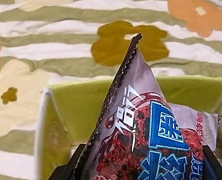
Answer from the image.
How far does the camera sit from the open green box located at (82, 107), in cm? 26.6 centimeters
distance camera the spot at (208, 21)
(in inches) 30.2 inches
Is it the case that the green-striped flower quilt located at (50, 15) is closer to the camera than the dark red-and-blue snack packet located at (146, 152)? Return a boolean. false
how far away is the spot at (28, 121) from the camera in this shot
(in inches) 21.4 inches
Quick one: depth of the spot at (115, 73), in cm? 62.6 centimeters
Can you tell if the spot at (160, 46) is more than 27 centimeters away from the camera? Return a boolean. true
